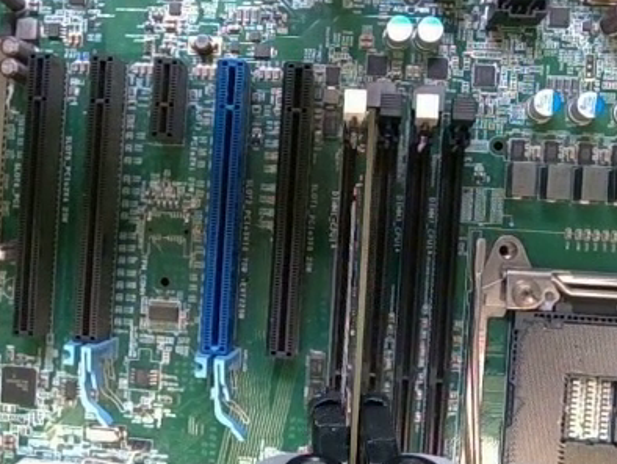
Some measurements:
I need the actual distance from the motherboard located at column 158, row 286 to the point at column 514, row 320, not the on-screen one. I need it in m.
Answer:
0.112
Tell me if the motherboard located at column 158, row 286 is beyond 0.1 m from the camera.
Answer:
yes
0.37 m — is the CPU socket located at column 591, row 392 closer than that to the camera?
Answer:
yes
